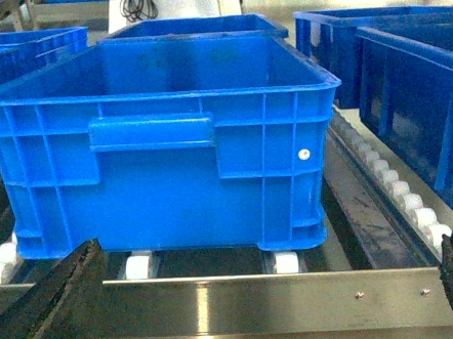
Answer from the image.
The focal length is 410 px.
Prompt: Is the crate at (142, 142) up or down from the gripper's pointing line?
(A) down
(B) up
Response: A

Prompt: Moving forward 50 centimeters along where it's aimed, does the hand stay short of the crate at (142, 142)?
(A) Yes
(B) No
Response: B

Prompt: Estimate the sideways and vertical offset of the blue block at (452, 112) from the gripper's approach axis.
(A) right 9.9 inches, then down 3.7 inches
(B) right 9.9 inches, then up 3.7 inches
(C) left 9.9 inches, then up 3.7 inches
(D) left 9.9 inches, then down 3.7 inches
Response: A

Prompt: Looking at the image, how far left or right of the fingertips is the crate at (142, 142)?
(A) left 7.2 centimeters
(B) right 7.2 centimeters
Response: A

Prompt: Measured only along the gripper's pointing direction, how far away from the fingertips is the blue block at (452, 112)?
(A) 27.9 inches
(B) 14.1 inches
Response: B

